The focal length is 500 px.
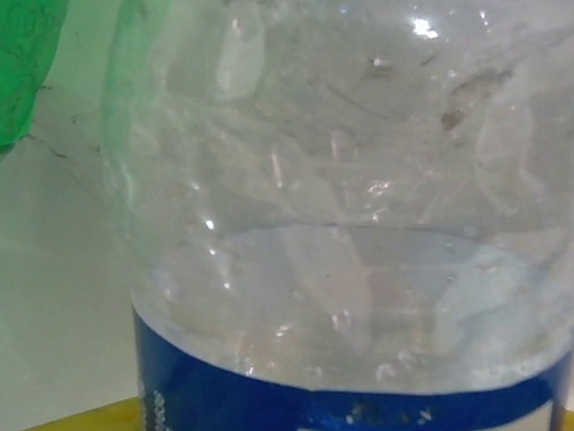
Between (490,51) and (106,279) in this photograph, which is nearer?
(490,51)

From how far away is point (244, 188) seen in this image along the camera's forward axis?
9.2cm

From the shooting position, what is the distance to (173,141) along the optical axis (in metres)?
0.10

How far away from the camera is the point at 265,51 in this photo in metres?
0.09

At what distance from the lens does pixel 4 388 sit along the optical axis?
0.378 feet

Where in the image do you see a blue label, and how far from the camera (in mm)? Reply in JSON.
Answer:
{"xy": [255, 413], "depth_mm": 51}

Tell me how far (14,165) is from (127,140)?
0.079 ft

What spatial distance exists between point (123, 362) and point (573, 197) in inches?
3.77

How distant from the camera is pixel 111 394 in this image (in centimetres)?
11.1

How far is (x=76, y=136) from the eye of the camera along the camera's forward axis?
9.9 cm

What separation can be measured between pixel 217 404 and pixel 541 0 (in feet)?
0.26

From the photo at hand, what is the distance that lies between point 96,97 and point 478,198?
2.87 inches

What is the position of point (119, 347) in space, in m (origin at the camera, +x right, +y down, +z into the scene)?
(-0.035, 0.028, 0.108)

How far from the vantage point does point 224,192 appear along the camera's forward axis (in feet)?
0.31

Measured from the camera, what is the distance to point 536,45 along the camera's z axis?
0.08 meters

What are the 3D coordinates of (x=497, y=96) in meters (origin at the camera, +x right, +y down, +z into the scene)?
(0.037, -0.021, 0.085)
